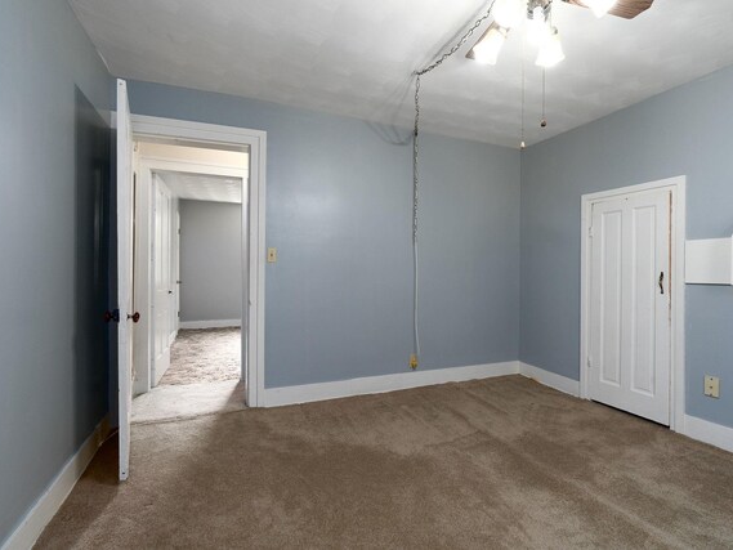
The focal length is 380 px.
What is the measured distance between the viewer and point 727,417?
237 centimetres

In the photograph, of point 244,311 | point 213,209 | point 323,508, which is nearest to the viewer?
point 323,508

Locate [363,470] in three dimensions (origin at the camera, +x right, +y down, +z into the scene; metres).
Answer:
(-0.01, 1.13, 2.19)

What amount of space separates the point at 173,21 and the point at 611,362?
392cm

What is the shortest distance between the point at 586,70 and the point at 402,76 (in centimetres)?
122

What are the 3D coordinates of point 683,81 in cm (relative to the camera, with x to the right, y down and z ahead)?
(222, -135, 256)

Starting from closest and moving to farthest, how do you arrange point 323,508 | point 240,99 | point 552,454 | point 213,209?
point 323,508 < point 552,454 < point 240,99 < point 213,209

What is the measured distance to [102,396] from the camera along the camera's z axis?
2.60 m

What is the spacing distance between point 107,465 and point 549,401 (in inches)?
129

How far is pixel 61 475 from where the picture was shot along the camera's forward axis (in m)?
1.92

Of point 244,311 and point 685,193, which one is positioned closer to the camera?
point 685,193

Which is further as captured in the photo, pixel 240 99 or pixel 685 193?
pixel 240 99

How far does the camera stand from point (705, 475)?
2.07 metres

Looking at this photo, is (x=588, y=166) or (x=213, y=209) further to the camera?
(x=213, y=209)

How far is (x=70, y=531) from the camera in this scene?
5.61 ft

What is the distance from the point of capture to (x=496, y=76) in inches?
102

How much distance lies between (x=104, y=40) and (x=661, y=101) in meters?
3.77

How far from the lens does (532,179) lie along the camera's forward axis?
396 centimetres

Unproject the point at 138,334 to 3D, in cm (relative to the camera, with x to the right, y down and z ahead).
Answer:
(-206, 54, 353)

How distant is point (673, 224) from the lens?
8.73 feet

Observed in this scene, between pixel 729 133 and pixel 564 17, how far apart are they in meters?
1.44

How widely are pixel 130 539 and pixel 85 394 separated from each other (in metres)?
0.99

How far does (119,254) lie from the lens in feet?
6.65
